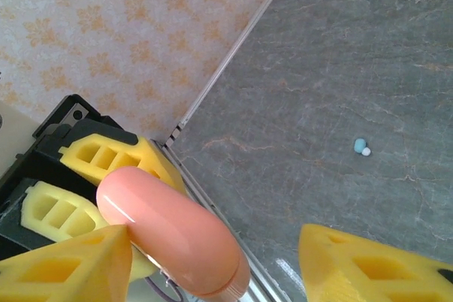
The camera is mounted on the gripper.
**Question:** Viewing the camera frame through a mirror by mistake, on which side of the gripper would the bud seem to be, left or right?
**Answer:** Left

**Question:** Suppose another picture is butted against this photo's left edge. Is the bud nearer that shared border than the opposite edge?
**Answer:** No

